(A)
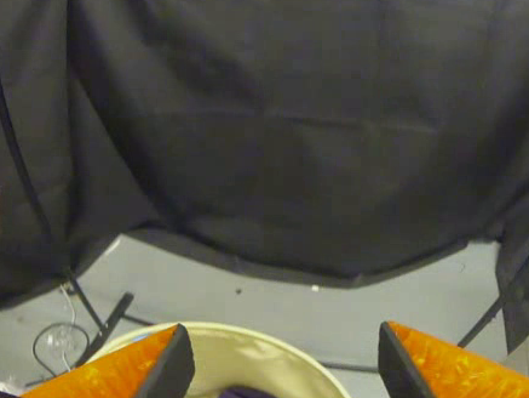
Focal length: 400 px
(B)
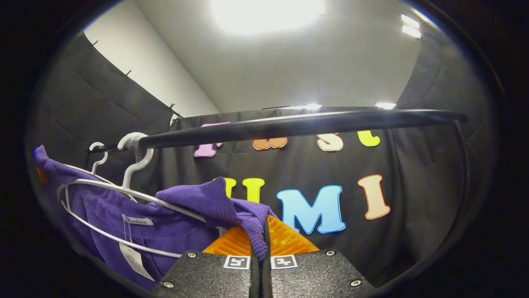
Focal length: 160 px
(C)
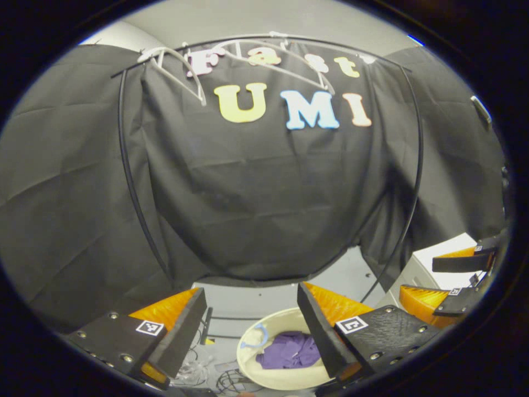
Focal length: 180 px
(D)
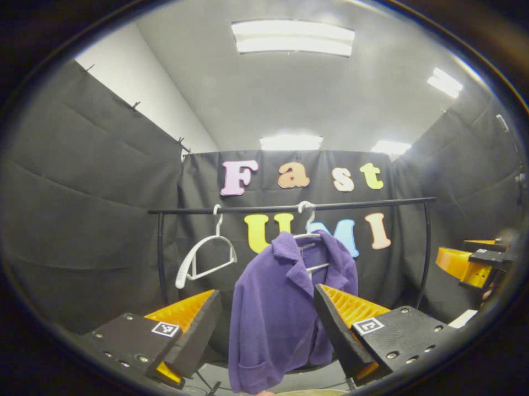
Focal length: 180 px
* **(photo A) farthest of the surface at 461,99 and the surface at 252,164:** The surface at 252,164
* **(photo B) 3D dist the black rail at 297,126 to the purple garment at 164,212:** 0.193 m
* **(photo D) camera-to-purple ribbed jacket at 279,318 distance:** 0.289 m
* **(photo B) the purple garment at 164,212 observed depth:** 0.149 m
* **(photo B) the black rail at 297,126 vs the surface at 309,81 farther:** The surface at 309,81
